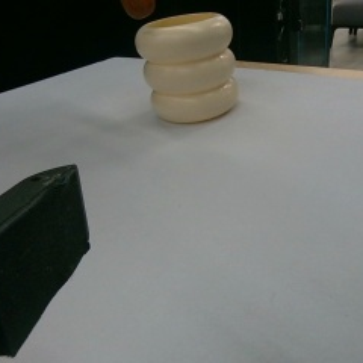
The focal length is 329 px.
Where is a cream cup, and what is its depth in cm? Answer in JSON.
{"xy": [188, 67], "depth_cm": 32.9}
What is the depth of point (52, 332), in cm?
16.5
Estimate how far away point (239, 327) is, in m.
0.154
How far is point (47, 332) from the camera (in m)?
0.166
